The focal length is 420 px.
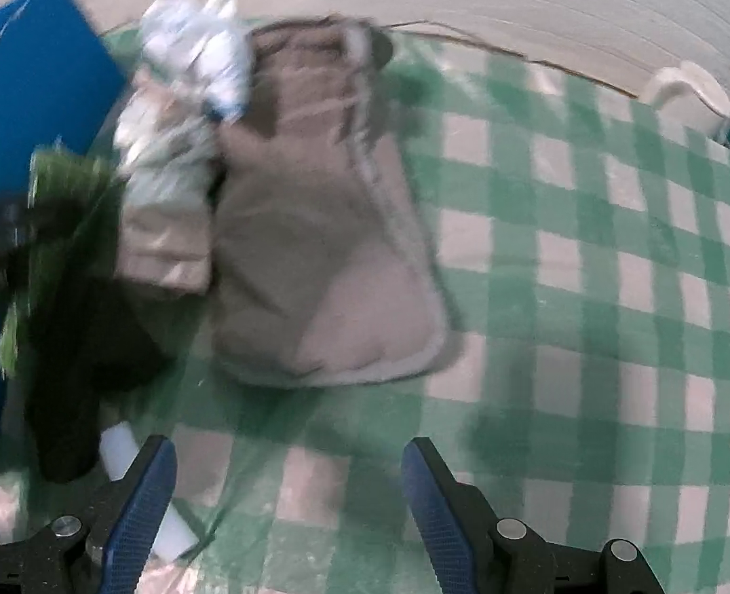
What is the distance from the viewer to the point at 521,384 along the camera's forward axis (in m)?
0.207

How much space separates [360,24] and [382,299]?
0.138 metres

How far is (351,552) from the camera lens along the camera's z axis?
6.62 inches

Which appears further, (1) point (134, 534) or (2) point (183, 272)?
(2) point (183, 272)

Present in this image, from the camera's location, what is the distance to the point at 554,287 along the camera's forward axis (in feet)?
0.738

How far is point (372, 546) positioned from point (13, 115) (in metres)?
0.306

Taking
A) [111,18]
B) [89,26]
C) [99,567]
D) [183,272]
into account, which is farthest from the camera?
[111,18]

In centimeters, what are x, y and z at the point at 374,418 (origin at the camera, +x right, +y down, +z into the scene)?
(0.6, 5.8, 19.6)

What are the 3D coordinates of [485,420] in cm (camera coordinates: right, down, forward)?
(6.2, 6.0, 19.9)

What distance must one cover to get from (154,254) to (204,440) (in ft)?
0.302

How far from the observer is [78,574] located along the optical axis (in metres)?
0.051

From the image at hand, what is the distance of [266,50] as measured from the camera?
0.627 feet

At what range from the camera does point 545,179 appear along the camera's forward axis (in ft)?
0.800

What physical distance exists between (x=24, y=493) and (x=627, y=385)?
1.151ft

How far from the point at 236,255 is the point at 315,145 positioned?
6.9 cm

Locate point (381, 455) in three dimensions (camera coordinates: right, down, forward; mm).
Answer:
(10, 74, 190)

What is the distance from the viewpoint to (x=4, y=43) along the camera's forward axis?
136mm

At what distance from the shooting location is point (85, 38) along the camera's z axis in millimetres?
202

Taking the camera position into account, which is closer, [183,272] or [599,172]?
[183,272]

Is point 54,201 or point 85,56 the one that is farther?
point 85,56

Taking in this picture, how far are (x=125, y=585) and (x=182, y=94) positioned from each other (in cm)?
20.9

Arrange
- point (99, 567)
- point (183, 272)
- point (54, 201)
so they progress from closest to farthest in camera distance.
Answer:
point (99, 567) → point (54, 201) → point (183, 272)

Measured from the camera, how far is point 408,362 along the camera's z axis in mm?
176
